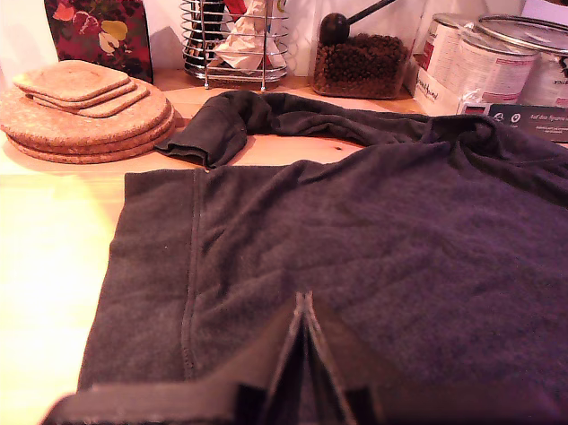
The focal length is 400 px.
> please estimate depth for the dark cloth at pixel (374, 240)
(Unit: millimeters)
It's 354 mm away.
> Ranking the spot at pixel (101, 360) and the spot at pixel (283, 173) by distance from the camera, which comes out farther?
The spot at pixel (283, 173), by depth.
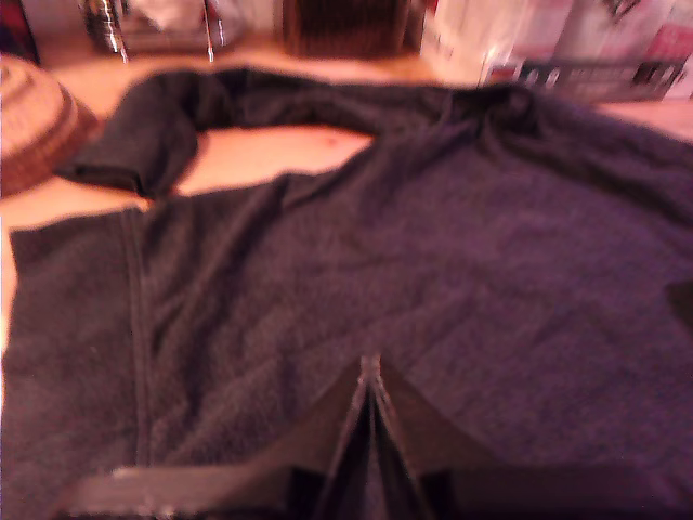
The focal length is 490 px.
> please estimate depth for the spot at pixel (589, 443)
(Unit: millimeters)
It's 255 mm away.
> Ranking the spot at pixel (494, 80) and the cloth at pixel (433, 237) by distance from the camera, which comes out farther?
The spot at pixel (494, 80), by depth.
